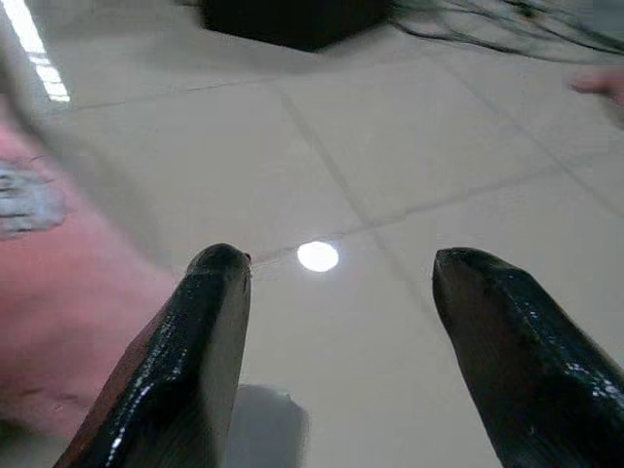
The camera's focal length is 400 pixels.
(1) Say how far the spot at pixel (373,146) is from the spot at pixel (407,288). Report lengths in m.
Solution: 0.347 m
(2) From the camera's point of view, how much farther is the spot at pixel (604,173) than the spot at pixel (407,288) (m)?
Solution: 0.236 m
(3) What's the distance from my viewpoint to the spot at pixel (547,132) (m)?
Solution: 0.975 m
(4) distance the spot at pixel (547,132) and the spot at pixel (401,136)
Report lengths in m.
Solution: 0.391 m
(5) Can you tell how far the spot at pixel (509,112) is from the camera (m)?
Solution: 1.006 m
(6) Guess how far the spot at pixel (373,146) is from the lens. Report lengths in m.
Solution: 0.872 m
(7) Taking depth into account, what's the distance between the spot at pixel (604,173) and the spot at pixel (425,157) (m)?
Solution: 0.428 m
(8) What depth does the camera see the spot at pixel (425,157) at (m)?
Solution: 0.870 m
